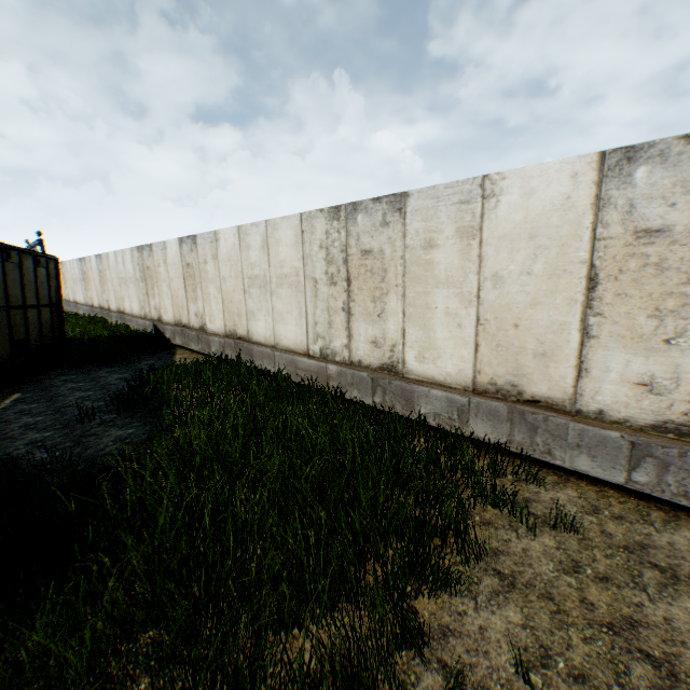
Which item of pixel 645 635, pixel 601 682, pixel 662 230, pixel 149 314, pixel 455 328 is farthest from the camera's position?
pixel 149 314

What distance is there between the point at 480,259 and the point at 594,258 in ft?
4.17

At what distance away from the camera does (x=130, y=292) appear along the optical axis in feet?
50.5

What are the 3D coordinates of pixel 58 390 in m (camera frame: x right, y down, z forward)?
(-6.89, 1.10, 8.30)

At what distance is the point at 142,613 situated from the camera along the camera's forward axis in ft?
8.48

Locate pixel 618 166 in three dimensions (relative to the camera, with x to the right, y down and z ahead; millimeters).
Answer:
(2797, -1826, 3531)

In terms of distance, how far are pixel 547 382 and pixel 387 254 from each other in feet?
9.79

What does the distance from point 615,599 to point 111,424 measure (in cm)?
742

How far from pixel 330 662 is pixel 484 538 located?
6.58 ft

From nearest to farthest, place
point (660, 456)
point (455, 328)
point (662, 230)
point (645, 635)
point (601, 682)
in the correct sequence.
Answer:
point (601, 682), point (645, 635), point (662, 230), point (660, 456), point (455, 328)

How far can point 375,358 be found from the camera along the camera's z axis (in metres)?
6.21

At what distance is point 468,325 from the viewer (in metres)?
4.91

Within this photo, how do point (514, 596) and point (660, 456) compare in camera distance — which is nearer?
point (514, 596)

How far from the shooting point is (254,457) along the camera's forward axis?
4.51m

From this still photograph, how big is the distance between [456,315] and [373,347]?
5.57ft

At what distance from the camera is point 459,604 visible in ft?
9.16

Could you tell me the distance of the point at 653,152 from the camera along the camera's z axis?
334cm

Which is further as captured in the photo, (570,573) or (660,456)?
(660,456)

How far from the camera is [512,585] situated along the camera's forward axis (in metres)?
2.94

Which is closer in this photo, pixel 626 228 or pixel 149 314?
pixel 626 228

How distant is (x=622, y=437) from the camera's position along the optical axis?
3869 millimetres

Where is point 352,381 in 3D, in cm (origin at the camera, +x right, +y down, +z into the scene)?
(14, 70, 668)

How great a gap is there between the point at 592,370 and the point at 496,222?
6.96 ft
